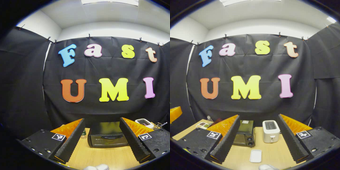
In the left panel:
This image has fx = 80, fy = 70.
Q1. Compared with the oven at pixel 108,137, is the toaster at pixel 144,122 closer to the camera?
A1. No.

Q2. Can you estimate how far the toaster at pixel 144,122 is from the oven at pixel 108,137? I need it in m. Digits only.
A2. 0.369

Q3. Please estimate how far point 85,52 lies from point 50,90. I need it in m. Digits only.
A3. 0.679

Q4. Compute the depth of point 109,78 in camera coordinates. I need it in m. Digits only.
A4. 0.814

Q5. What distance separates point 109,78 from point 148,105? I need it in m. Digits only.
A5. 0.634

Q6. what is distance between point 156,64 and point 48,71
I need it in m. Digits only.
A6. 1.427

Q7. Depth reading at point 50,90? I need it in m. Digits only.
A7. 0.856

